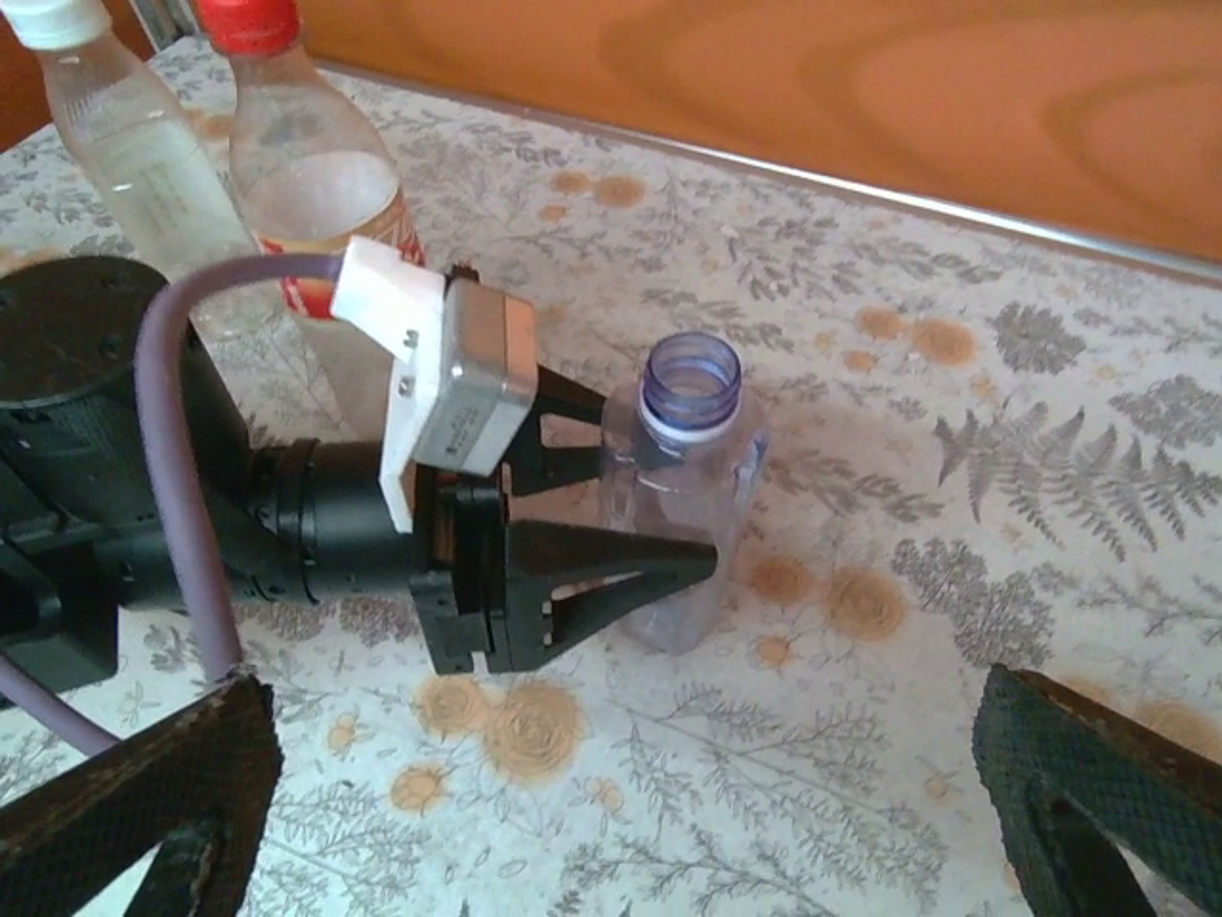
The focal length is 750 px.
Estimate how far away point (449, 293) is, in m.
0.210
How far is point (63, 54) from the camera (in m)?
0.348
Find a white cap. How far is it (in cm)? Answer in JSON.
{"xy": [52, 33], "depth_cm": 33.9}
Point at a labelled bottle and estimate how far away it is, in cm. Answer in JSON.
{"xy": [125, 128], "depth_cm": 38.0}
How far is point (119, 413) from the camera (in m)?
0.181
